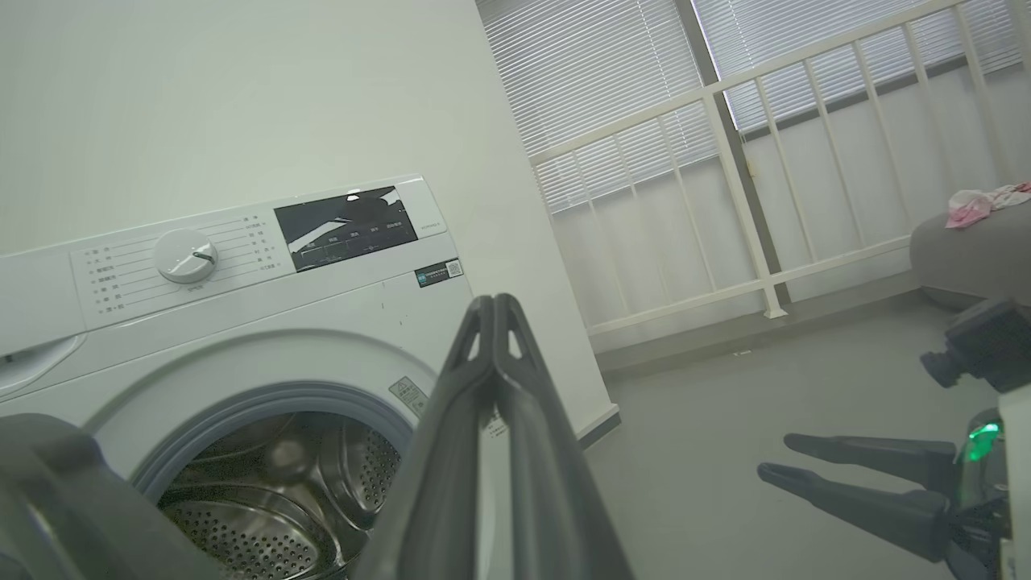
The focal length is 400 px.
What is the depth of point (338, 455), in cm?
78.6
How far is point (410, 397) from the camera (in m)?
0.509
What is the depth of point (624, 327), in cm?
195.1
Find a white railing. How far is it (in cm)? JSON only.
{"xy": [900, 21], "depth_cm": 136.0}
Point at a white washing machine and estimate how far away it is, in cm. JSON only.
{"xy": [198, 325], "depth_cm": 40.2}
